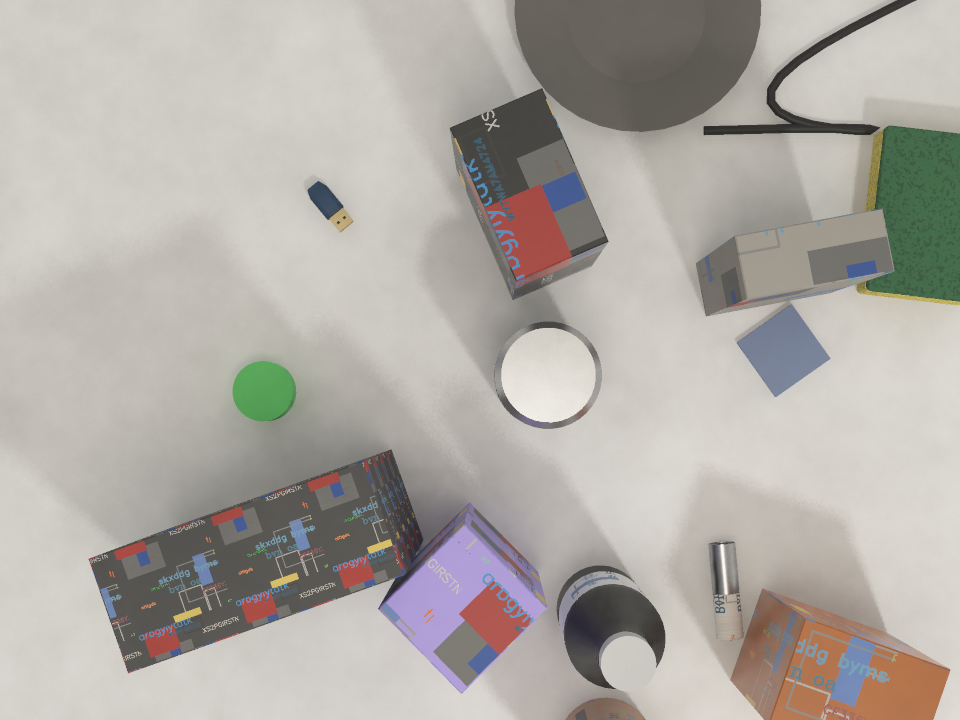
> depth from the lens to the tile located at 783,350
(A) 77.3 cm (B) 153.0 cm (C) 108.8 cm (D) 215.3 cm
(C) 108.8 cm
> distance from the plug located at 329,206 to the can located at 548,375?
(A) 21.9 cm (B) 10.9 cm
(A) 21.9 cm
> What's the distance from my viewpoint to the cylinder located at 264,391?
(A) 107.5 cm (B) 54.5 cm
(A) 107.5 cm
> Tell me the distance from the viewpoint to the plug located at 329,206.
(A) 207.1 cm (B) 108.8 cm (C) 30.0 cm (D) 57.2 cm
(B) 108.8 cm
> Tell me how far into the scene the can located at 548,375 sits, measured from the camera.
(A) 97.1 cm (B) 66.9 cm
(A) 97.1 cm
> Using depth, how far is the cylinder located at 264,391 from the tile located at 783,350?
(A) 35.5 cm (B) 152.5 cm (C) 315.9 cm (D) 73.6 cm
(A) 35.5 cm
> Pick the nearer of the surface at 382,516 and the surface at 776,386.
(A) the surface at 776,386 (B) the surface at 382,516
(B) the surface at 382,516
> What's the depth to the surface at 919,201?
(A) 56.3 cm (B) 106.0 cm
(B) 106.0 cm
